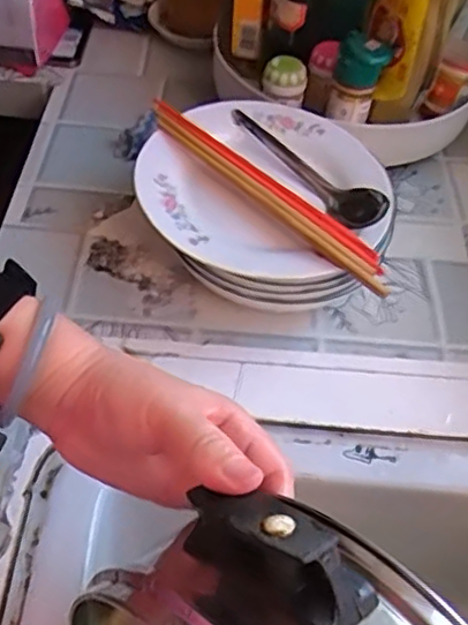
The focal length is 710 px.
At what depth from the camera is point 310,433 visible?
0.50 metres

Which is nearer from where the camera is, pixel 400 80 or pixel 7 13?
pixel 400 80

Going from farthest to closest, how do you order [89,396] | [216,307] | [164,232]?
[216,307] > [164,232] > [89,396]

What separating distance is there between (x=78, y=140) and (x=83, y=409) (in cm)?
42.7

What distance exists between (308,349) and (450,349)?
111 millimetres

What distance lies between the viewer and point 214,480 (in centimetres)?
28.7

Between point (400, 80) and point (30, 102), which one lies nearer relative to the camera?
point (400, 80)

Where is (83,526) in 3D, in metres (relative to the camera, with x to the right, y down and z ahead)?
(-0.094, 0.133, 0.439)

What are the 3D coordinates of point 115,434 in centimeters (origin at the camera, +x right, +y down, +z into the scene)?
(-5.5, 5.7, 32.8)

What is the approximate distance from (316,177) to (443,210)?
16.5cm

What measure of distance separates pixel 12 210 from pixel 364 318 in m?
0.32

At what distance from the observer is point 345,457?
49.6 centimetres

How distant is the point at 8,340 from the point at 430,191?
46.5 cm

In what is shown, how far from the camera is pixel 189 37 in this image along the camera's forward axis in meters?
0.79

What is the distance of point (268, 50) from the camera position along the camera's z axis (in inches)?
27.37

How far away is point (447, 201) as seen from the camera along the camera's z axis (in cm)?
66.5

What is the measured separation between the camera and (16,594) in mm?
417

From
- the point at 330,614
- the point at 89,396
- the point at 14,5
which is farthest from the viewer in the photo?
the point at 14,5

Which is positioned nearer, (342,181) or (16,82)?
(342,181)

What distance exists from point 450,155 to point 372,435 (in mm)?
340

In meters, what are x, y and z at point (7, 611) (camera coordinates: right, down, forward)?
(-0.132, 0.174, 0.411)

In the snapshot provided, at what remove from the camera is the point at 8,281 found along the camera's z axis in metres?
0.36

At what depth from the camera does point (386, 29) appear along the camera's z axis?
595 mm
